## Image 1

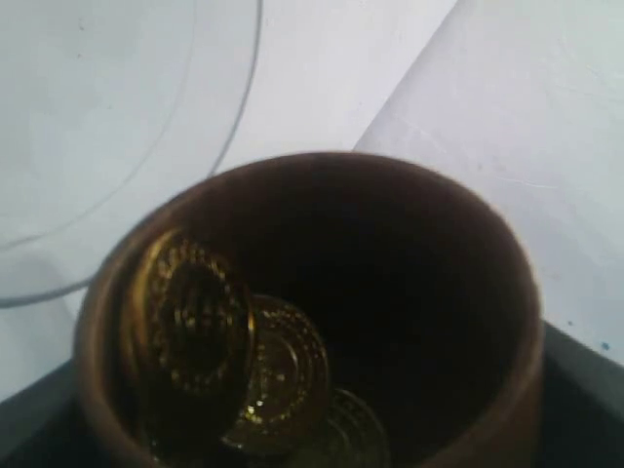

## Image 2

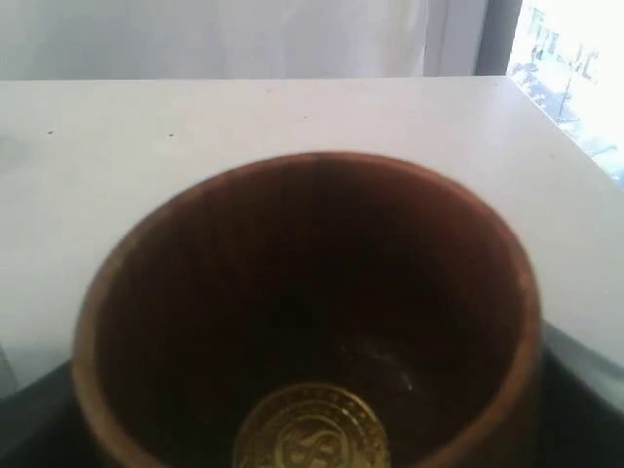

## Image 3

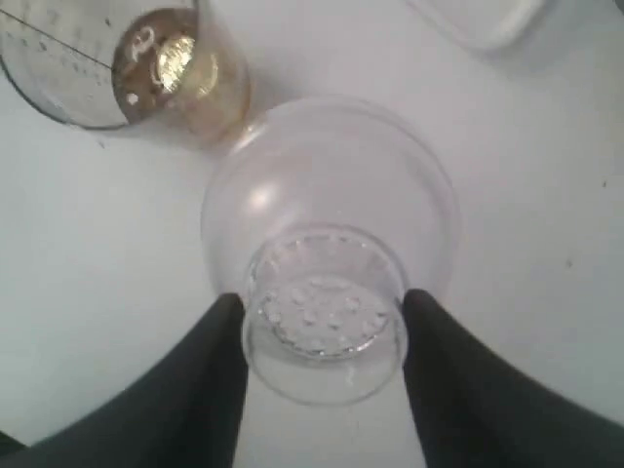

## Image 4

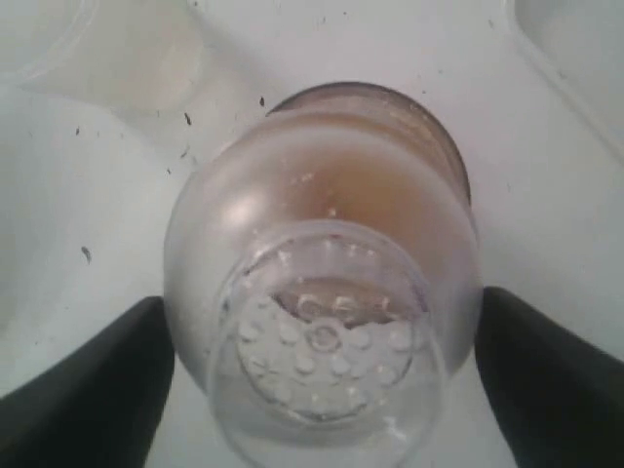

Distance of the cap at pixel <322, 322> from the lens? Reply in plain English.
Along the camera's viewing axis, the cap at pixel <322, 322> is 10.3 cm out.
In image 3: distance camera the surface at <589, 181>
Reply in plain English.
Seen from the camera, the surface at <589, 181> lies at a depth of 32.9 cm.
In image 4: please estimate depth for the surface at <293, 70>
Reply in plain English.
Seen from the camera, the surface at <293, 70> lies at a depth of 31.8 cm.
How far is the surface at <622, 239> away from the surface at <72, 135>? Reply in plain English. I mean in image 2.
As the crow flies, the surface at <622, 239> to the surface at <72, 135> is 33.9 cm.
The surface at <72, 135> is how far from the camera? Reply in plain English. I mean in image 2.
The distance between the lens and the surface at <72, 135> is 33.6 cm.
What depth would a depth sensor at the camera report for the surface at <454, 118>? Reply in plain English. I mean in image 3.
The surface at <454, 118> appears at a camera distance of 33.3 cm.
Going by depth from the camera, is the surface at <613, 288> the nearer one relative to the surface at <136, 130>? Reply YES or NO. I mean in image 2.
YES
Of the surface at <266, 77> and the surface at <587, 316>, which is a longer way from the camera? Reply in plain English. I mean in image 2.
Comparing the surface at <266, 77> with the surface at <587, 316>, the object at greater depth is the surface at <266, 77>.
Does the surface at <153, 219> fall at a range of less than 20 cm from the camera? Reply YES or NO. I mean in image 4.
NO
